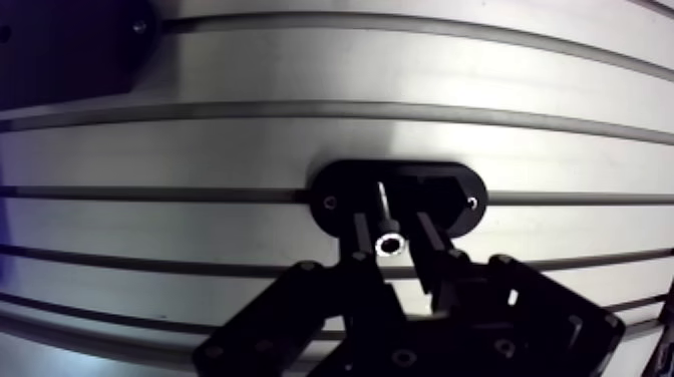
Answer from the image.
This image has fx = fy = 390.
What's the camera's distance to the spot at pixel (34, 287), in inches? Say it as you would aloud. ten inches
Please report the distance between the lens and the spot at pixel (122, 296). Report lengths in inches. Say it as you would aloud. ten inches
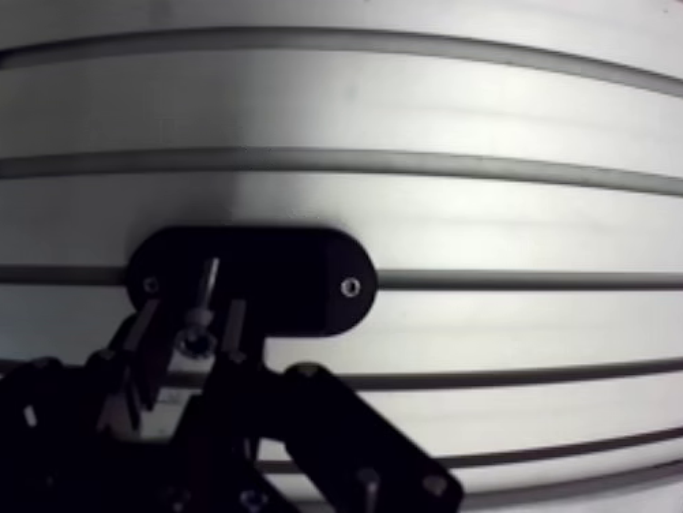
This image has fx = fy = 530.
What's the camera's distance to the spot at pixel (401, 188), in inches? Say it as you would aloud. eight inches
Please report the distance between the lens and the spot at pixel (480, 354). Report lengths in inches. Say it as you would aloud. nine inches
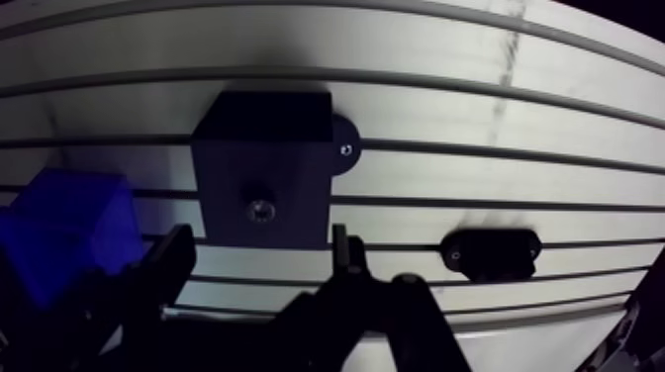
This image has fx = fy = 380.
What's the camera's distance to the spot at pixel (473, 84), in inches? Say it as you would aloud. ten inches
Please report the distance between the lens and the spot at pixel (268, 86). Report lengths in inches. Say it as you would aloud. nine inches
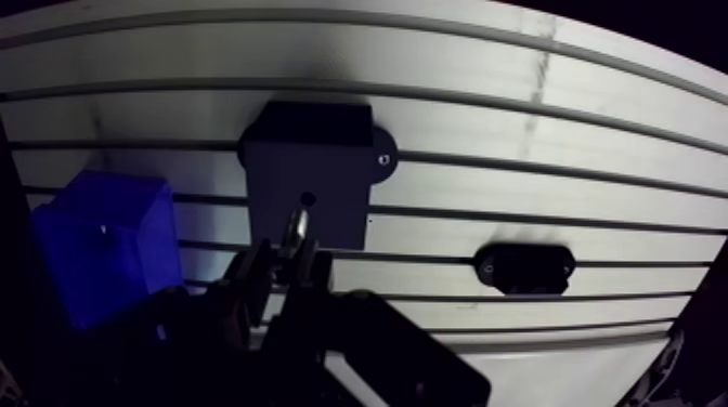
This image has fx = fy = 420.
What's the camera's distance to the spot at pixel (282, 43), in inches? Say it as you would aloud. ten inches
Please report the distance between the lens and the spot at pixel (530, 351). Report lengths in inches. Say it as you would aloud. seventeen inches
